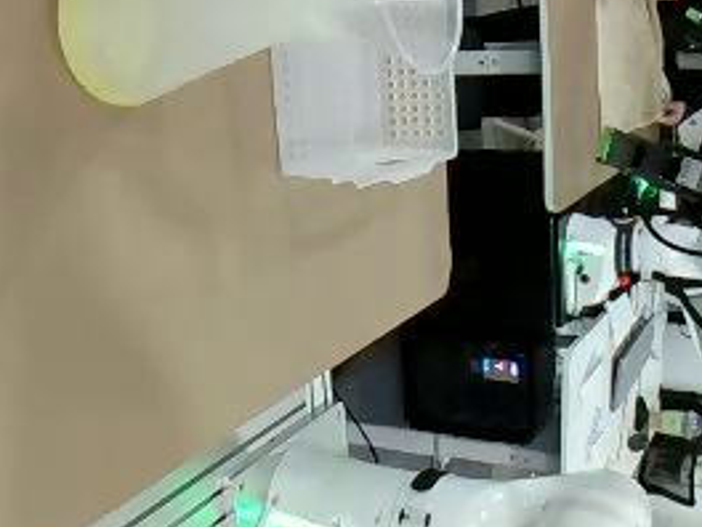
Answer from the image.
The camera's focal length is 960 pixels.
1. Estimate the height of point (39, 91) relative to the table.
0.0 cm.
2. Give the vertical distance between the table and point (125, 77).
3.2 cm.
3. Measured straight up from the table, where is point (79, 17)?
1.6 cm.
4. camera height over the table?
42.0 cm.
